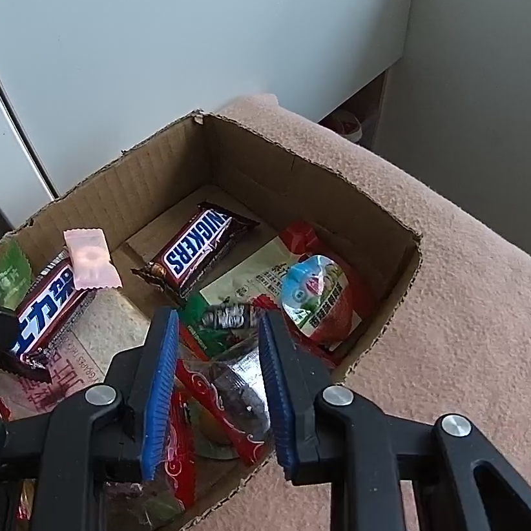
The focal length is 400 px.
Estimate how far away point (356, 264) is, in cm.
21.5
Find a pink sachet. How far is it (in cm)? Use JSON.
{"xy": [88, 246], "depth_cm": 19.6}
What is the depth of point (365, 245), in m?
0.21
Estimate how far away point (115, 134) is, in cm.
29.9
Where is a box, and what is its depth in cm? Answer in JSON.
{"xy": [145, 194], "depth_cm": 25.4}
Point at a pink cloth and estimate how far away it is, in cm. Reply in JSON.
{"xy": [489, 340], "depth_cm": 19.0}
